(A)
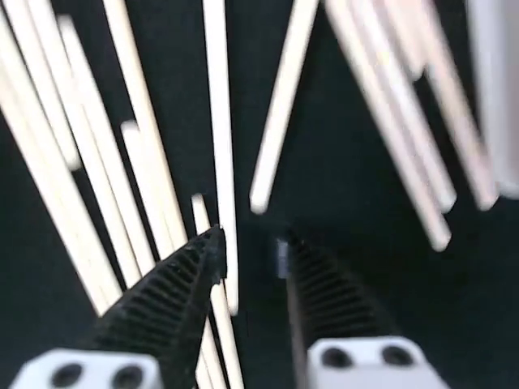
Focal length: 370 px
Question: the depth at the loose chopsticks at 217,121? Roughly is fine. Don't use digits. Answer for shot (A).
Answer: Twelve centimetres.

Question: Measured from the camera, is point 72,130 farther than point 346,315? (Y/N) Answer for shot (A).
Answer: Y.

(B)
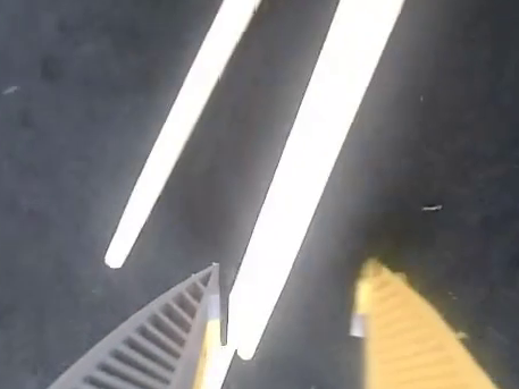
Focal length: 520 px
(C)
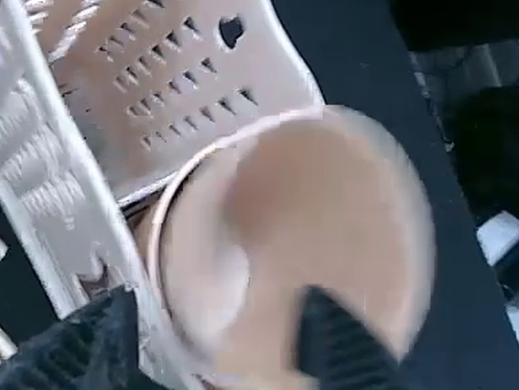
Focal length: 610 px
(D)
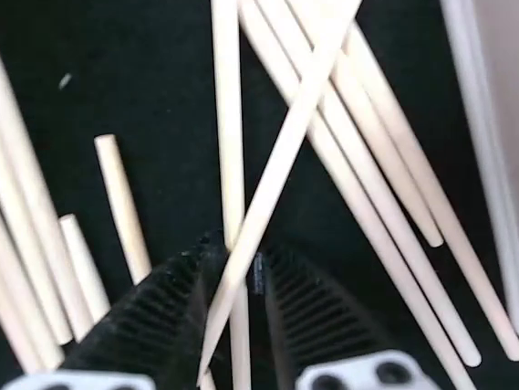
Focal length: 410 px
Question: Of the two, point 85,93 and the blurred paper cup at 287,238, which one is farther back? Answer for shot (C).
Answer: Point 85,93.

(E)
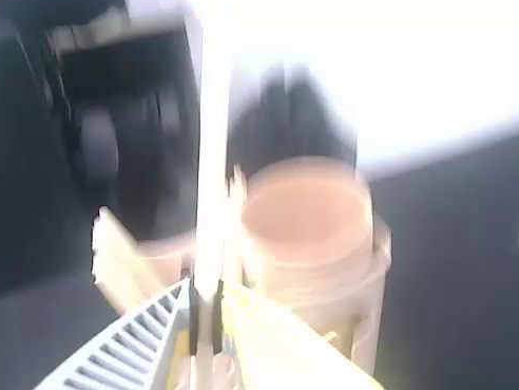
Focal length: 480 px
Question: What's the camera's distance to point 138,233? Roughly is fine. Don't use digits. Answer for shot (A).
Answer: Fourteen centimetres.

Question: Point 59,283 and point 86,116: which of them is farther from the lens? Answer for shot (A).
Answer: Point 59,283.

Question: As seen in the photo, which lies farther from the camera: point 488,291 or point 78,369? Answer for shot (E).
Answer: Point 488,291.

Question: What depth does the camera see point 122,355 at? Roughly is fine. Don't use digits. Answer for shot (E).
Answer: Nine centimetres.

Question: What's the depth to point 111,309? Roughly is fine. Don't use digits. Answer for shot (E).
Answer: Forty-seven centimetres.

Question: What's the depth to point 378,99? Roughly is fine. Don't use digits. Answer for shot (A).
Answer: Twelve centimetres.

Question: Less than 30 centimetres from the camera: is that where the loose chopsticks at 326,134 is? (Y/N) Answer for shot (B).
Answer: Y.

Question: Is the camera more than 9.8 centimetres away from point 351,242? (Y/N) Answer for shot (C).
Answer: Y.

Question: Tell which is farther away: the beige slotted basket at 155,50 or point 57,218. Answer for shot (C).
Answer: The beige slotted basket at 155,50.

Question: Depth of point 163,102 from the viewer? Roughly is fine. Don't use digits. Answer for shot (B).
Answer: Twelve centimetres.

